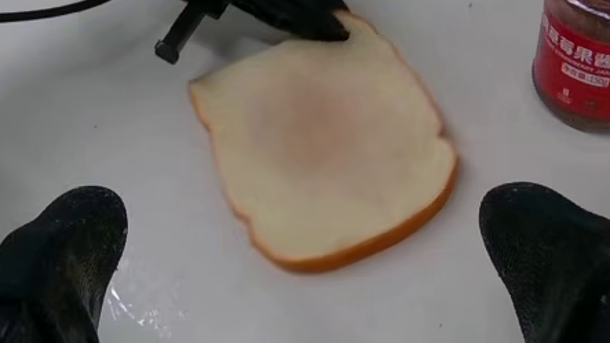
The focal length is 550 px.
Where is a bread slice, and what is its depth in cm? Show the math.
Position in the image: (335, 160)
Edge pixels: (226, 193), (431, 99)
Size in pixels = √((431 - 226)² + (193 - 99)²) = 226 px
Real size ≈ 10.3 cm
Distance = focal length · real size / size in pixels = 550 · 10.3 / 226 = 25.1 cm
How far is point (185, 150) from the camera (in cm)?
28.9
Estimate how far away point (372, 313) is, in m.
0.214
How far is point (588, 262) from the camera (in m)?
0.071
